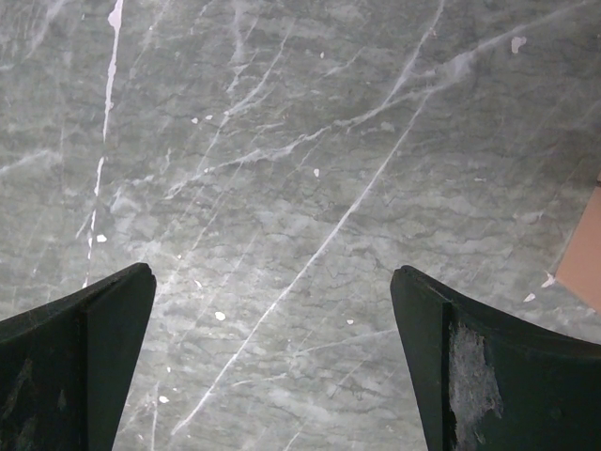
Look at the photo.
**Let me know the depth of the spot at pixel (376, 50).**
About 0.256 m

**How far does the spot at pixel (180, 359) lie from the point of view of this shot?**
About 0.324 m

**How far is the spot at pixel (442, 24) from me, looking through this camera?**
About 0.247 m

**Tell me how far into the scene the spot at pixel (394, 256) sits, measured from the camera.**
About 0.279 m

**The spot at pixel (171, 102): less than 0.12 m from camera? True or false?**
False

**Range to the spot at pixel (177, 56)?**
About 0.277 m

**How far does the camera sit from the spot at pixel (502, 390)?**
About 0.073 m

